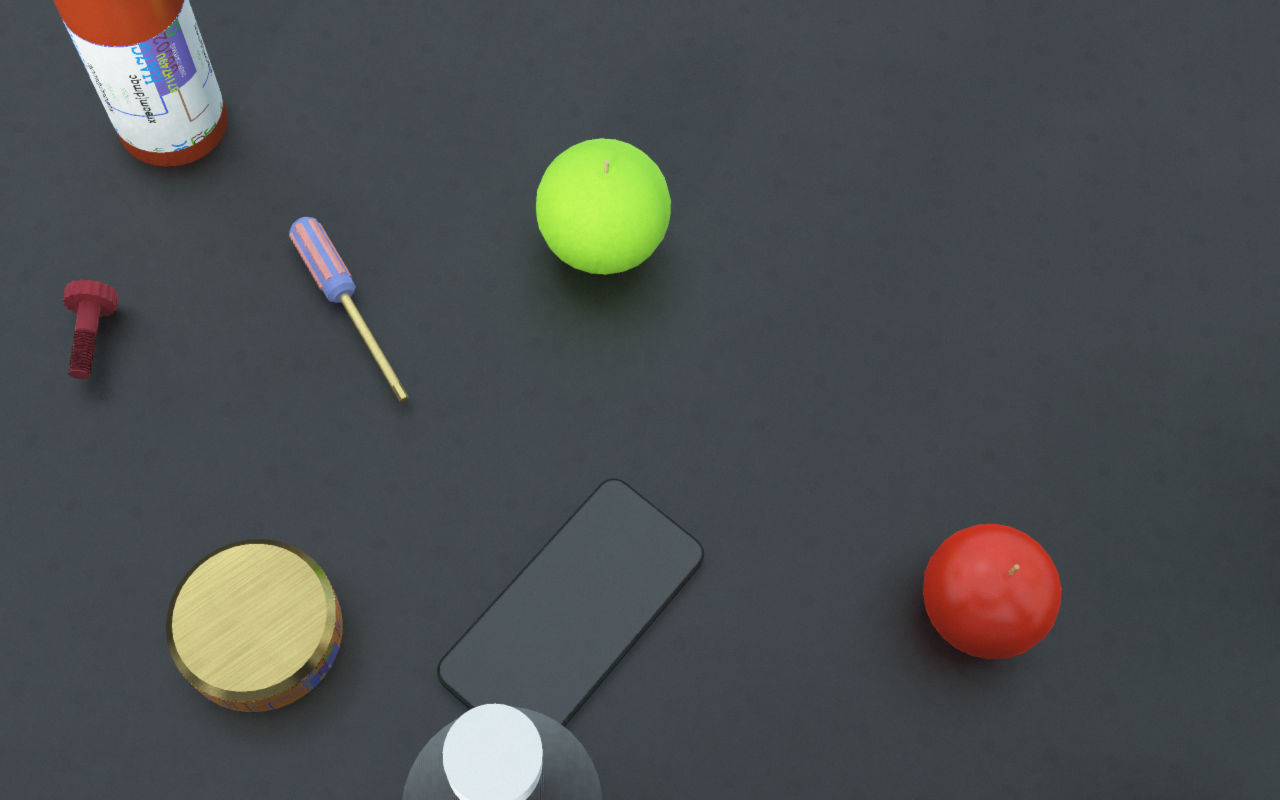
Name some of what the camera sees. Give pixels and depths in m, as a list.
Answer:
- phone (574,607): 0.730 m
- can (254,625): 0.688 m

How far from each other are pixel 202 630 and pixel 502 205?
31.4 cm

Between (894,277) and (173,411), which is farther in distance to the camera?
(894,277)

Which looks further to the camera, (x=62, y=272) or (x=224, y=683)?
(x=62, y=272)

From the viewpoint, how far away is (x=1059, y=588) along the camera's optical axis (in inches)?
27.91

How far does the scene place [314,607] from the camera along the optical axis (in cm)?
69.4

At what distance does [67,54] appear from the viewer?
86.6 centimetres

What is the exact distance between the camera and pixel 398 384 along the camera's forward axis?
0.773m

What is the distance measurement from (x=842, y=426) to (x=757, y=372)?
0.194 ft

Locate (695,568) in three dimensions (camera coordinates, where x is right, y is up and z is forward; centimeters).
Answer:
(3.0, -9.2, 74.5)

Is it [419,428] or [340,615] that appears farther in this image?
[419,428]

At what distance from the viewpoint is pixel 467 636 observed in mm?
720

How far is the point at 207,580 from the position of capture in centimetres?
69.6

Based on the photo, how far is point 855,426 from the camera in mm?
795

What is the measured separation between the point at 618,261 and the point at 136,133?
29.9cm

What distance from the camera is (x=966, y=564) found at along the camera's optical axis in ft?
2.297

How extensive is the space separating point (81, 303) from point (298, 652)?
250 mm

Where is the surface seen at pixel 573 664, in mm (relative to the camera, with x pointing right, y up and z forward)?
(-35, -140, 718)
